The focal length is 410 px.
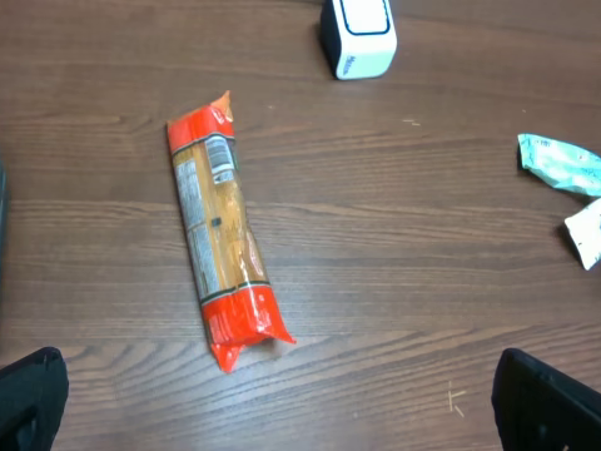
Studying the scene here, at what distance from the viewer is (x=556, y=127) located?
688mm

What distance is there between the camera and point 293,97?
58.1 cm

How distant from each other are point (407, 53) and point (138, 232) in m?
0.51

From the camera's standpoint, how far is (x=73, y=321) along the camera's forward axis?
1.291ft

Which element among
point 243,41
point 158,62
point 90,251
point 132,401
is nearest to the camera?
point 132,401

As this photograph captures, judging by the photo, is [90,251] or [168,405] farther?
[90,251]

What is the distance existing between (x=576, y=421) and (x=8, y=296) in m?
0.47

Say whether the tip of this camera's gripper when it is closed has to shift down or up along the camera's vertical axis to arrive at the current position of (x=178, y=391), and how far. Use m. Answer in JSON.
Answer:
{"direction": "down", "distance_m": 0.130}

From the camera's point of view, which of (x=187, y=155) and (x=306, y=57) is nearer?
(x=187, y=155)

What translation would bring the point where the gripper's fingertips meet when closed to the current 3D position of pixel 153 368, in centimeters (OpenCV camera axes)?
(-13.9, 10.9, 30.0)

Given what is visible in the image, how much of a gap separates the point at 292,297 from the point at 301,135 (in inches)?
8.85

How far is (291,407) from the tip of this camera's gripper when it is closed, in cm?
35.2

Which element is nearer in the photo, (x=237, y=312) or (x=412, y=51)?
(x=237, y=312)

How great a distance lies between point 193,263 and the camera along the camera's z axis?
0.43m

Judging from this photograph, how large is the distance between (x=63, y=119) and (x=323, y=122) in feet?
1.11

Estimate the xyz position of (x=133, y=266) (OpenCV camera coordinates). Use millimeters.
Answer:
(-182, 44, 430)

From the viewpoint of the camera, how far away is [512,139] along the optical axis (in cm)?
65.1

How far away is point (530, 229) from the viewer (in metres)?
0.58

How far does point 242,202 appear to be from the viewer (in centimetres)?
44.6

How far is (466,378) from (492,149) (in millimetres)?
346

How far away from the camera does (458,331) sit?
19.42 inches

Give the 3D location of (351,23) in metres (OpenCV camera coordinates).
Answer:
(0.070, -0.282, 0.570)

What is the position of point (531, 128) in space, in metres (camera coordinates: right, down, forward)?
(0.368, -0.155, 0.672)

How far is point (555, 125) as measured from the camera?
0.69 metres

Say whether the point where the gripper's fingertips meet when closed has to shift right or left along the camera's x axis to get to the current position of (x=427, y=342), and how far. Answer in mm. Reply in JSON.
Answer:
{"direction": "right", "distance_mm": 153}

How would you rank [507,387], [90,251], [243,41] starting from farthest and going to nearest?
[243,41] > [90,251] > [507,387]

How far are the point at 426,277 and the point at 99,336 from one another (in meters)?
0.38
